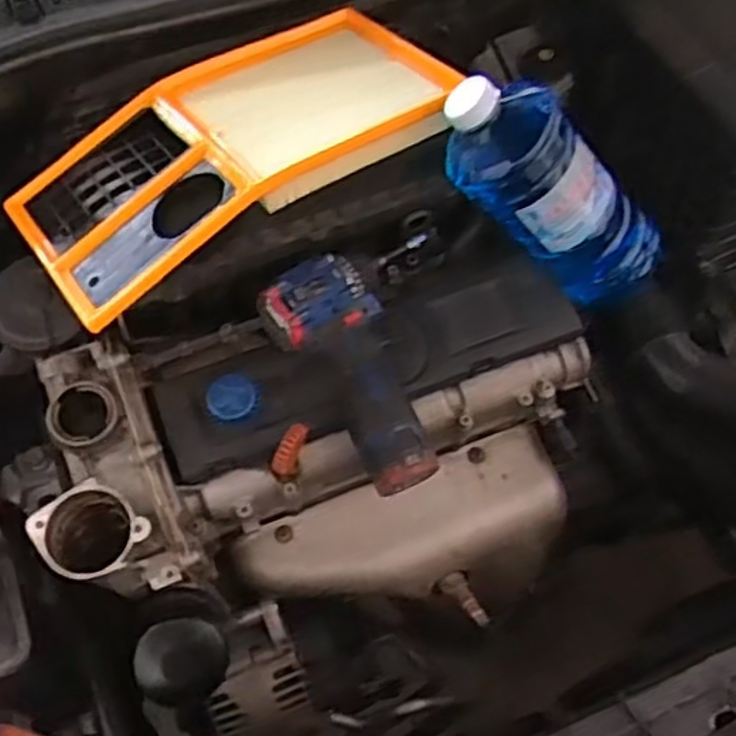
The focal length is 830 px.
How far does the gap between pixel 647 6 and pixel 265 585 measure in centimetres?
69.9

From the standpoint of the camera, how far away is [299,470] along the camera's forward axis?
705mm

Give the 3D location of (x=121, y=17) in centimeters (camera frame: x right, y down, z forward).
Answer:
(-22.2, -31.4, 75.2)

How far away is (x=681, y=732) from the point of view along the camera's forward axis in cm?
56.8

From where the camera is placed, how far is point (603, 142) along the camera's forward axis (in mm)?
948

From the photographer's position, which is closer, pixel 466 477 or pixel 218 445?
pixel 218 445

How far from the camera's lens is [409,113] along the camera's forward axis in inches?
26.50

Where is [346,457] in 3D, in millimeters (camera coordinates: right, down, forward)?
(-19, 78, 719)

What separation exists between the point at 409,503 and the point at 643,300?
292 mm

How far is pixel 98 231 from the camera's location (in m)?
0.665

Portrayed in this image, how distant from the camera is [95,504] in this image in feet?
2.266

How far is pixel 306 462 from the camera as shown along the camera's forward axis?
0.730 m

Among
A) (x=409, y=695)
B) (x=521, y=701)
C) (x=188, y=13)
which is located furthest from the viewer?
(x=521, y=701)

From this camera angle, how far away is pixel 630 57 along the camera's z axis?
871 mm

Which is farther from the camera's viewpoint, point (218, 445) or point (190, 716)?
point (190, 716)

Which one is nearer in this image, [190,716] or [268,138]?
[268,138]

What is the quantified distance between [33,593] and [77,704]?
11.6 cm

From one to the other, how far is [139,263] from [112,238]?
44 millimetres

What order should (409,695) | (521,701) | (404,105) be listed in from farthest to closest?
(521,701)
(409,695)
(404,105)

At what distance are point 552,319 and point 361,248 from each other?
0.608 ft

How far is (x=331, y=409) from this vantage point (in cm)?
68.2

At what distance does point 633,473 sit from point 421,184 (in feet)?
1.267

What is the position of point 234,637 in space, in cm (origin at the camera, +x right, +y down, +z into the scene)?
(-12.9, 26.0, 80.3)
